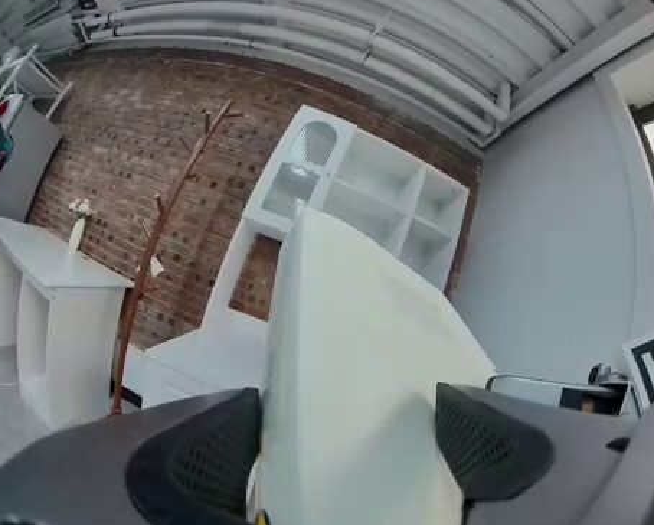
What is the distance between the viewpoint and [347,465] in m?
0.058

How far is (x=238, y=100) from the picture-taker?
50.67 inches

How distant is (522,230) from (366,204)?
0.887 m

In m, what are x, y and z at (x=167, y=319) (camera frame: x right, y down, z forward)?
(-0.935, 0.315, 1.111)

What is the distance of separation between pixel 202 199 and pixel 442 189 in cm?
140.2

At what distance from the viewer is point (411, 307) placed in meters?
0.137

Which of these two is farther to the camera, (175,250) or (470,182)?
(470,182)

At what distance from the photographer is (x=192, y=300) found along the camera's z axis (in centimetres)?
113.9

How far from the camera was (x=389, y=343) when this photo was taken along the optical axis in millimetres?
108

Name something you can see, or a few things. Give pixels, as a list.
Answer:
- board (353, 413)

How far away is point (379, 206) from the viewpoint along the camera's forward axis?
3.455 feet

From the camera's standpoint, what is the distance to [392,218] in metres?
1.109

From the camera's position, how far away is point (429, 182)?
1124 mm

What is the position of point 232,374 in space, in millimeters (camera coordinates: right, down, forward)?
(-289, 330, 585)

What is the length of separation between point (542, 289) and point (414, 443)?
3.732ft

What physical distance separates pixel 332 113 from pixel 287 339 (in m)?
1.640

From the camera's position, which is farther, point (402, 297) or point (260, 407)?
point (402, 297)

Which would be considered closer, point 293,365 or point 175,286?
point 293,365
